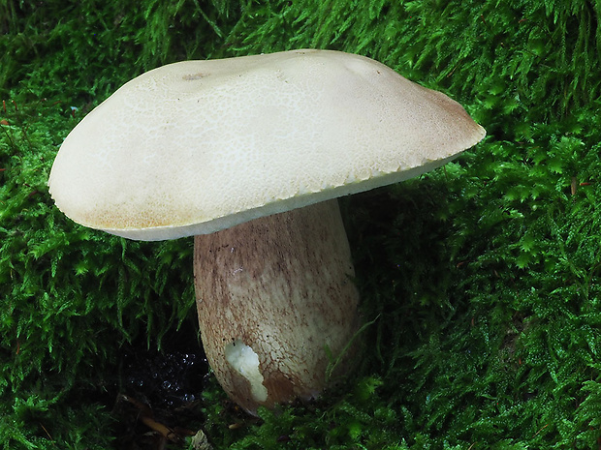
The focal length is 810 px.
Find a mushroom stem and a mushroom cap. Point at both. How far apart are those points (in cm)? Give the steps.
Mushroom stem: pixel (275, 303), depth ≈ 25.1 cm
Mushroom cap: pixel (250, 142), depth ≈ 20.4 cm
Gap across the image ≈ 4.5 cm
Depth gap = 25.1 − 20.4 = 4.7 cm
Total distance = √(gap across the image² + depth gap²) = √(4.5² + 4.7²) = 6.5 cm
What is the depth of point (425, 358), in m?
0.261
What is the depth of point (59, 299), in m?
0.285
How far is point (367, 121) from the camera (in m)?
0.209
